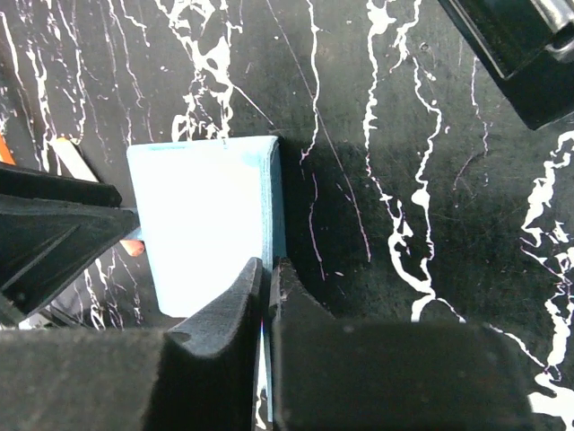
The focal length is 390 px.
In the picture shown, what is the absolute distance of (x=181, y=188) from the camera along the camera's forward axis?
208mm

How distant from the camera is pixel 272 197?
178mm

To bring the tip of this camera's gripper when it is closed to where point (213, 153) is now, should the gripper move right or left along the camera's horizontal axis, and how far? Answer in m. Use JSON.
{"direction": "left", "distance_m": 0.030}

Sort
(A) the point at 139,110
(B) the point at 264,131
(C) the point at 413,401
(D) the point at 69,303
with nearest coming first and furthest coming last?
(C) the point at 413,401 < (B) the point at 264,131 < (A) the point at 139,110 < (D) the point at 69,303

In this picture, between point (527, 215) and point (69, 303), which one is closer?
point (527, 215)

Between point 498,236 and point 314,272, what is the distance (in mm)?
89

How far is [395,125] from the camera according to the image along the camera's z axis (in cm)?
15.2

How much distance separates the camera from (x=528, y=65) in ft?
0.290

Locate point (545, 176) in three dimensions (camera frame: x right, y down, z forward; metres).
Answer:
(0.085, -0.013, 0.126)

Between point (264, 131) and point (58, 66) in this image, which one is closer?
point (264, 131)

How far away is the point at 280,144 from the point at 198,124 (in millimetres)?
60

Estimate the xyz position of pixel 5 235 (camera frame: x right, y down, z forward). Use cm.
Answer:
(-13.8, 1.0, 18.9)

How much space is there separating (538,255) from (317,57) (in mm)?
115

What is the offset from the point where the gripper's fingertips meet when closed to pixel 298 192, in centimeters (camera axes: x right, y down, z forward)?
(1.3, -3.0, 4.3)

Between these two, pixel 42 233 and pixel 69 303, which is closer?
pixel 42 233

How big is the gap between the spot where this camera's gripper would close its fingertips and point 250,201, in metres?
0.053

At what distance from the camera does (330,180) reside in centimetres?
17.8

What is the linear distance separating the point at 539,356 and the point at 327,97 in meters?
0.131

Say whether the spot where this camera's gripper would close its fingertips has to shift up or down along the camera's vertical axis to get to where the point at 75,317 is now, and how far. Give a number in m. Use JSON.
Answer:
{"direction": "down", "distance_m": 0.098}

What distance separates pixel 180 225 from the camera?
0.705 feet

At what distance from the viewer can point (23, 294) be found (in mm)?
202

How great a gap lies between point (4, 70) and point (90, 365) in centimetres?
44.9

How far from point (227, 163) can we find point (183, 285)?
7.9 centimetres

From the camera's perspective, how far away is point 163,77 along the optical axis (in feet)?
0.755

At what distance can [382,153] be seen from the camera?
159 millimetres

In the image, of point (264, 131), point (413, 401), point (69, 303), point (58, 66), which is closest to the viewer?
point (413, 401)

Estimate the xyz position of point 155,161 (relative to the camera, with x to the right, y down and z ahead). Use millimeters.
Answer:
(-69, -29, 205)
